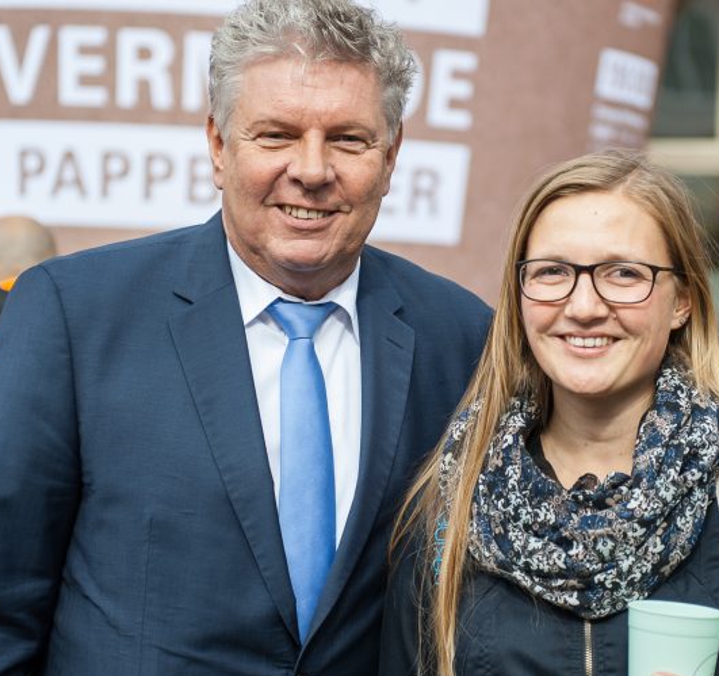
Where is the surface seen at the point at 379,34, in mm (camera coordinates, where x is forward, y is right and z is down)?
(2415, 37, -550)

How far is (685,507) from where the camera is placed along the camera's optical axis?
202 cm

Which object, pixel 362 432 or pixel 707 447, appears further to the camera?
pixel 362 432

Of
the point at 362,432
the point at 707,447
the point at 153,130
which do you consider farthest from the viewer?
the point at 153,130

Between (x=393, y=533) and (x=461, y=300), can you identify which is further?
(x=461, y=300)

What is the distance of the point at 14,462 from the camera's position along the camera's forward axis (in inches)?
87.9

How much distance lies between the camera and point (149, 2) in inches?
244

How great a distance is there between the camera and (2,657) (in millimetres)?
2237

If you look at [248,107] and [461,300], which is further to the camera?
[461,300]

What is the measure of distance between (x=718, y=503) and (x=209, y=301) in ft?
3.18

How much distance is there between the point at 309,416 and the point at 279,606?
34 centimetres

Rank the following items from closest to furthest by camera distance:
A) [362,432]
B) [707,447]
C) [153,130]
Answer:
1. [707,447]
2. [362,432]
3. [153,130]

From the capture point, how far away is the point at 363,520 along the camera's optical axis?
92.8 inches

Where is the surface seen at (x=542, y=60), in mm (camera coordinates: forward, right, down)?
(6708, 923, -1402)

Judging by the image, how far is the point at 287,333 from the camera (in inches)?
97.0

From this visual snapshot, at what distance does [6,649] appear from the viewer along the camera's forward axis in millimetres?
2249

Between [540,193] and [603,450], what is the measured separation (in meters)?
0.44

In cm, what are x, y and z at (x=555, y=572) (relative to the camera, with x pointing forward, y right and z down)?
(200, 30, 35)

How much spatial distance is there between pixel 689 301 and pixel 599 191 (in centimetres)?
24

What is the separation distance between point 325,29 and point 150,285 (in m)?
0.56

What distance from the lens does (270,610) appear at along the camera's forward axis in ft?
7.44

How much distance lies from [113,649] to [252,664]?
0.24 meters

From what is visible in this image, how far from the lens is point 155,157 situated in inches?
248
